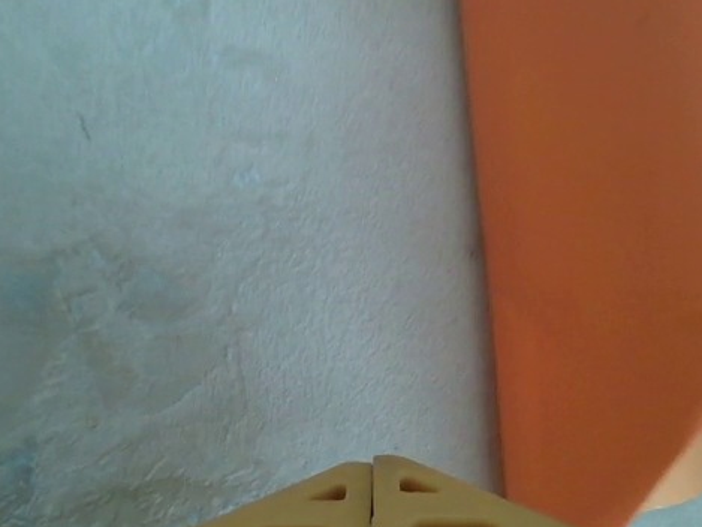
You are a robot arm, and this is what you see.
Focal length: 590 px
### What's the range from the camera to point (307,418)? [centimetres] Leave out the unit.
11.7

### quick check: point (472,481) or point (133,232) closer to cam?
point (133,232)

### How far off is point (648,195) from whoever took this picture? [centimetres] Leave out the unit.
9.5

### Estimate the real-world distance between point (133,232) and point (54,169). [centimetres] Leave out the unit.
1.6

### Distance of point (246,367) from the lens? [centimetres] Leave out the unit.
11.2

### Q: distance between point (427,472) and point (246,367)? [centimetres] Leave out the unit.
4.4

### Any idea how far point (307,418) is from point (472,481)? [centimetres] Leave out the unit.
4.6

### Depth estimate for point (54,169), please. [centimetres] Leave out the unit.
10.0

